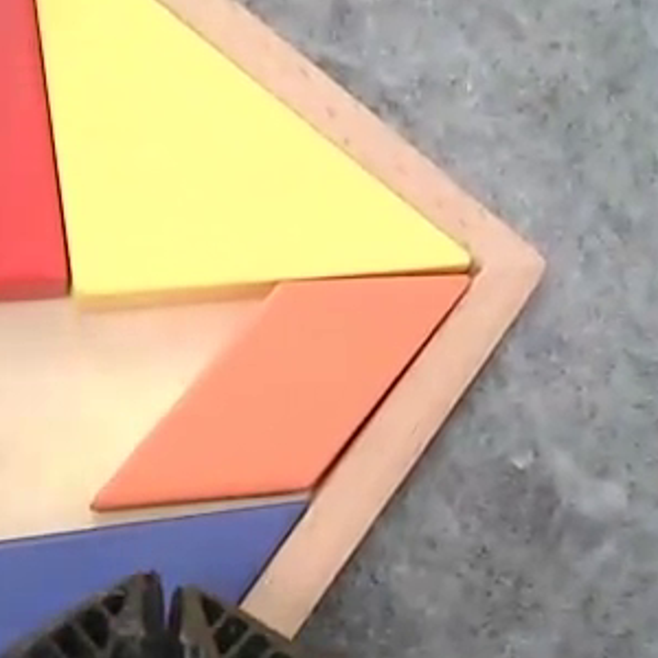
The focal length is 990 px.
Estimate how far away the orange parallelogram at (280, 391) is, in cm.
15.9
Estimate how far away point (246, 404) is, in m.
0.160
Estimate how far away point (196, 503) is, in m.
0.157
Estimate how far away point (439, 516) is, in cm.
17.4
